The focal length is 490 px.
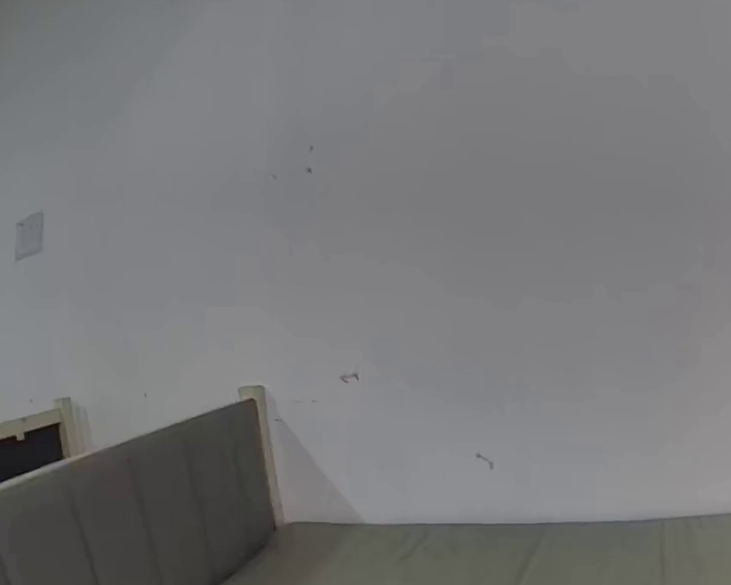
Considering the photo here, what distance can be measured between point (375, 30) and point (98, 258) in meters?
1.090

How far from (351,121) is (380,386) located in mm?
684

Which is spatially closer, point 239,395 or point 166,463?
point 166,463

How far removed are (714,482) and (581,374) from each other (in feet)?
1.473

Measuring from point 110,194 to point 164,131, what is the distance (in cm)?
27.4

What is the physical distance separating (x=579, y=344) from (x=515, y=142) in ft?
1.671

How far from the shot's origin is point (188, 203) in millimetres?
1416

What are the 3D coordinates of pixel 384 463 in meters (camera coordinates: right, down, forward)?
(0.036, 0.430, 1.194)

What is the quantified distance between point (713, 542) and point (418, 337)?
0.839m

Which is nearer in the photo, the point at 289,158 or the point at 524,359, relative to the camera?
the point at 524,359

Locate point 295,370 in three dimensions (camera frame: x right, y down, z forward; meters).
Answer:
(-0.187, 0.196, 1.282)

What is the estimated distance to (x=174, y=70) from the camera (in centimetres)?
147.4

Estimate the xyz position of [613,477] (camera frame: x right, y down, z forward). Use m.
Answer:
(0.580, 0.435, 0.994)

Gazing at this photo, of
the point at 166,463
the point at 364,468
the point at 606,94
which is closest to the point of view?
the point at 166,463

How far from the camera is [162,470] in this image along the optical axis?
88.7cm

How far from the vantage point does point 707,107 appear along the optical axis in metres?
0.960

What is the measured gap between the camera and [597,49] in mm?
1059

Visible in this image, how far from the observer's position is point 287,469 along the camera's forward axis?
4.215 ft

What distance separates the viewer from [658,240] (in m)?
0.994

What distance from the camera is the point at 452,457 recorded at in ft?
3.727

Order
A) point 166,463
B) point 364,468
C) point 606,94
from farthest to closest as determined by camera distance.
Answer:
point 364,468, point 606,94, point 166,463

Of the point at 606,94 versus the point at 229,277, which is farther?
the point at 229,277

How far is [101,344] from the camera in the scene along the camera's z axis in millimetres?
1524
